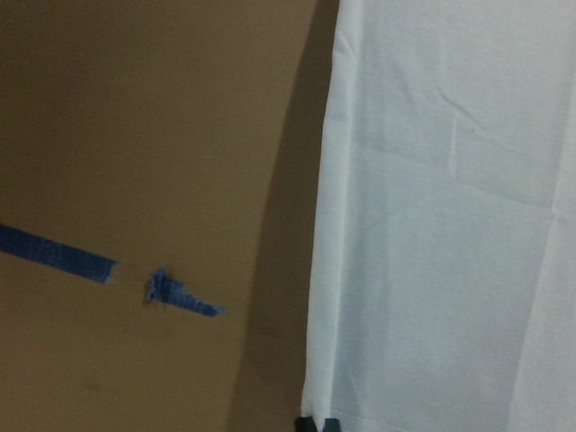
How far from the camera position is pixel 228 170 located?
0.187 metres

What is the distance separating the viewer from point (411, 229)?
0.201 m

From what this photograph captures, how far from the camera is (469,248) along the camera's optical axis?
206mm

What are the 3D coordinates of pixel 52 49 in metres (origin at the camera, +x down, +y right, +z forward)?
(-0.072, -0.100, 0.177)

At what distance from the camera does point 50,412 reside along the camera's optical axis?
0.166m

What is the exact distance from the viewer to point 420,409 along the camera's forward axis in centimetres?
19.5

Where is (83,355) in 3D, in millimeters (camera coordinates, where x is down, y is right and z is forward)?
(56, -83, 170)

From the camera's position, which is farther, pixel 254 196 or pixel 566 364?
pixel 566 364

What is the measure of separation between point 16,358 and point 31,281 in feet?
0.101

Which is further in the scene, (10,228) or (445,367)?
(445,367)

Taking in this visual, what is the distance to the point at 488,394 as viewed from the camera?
0.665 ft

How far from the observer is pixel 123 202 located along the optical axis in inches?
6.99

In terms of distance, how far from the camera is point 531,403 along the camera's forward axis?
207mm

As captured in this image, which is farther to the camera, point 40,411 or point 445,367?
point 445,367

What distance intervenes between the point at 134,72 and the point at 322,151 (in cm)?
9.0

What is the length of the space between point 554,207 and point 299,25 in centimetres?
16.0

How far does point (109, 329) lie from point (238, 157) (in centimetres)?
9.1

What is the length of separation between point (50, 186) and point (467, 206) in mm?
190

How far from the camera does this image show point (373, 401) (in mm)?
191

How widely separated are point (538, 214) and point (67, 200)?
225mm

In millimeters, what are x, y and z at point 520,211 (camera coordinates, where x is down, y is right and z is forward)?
(-3, 119, 214)
